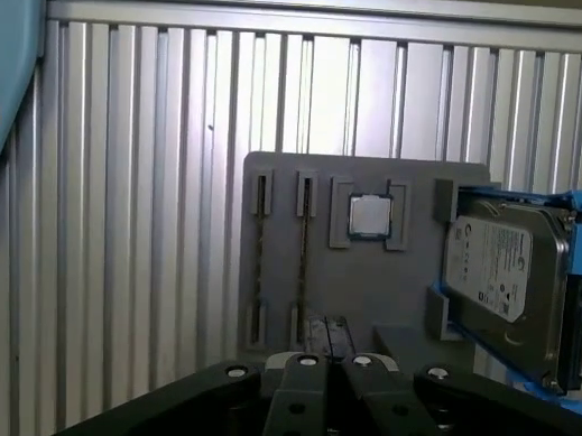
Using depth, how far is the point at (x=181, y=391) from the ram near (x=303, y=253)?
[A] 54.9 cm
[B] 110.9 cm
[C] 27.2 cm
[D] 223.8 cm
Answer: [C] 27.2 cm
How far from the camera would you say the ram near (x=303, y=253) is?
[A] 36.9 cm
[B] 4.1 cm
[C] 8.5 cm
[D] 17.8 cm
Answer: [A] 36.9 cm
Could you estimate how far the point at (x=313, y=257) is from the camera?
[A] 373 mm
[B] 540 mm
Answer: [A] 373 mm
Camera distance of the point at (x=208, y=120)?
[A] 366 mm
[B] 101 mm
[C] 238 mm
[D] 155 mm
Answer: [A] 366 mm
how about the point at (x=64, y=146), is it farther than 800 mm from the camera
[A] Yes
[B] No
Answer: [B] No
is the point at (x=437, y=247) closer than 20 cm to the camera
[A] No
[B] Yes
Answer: [A] No
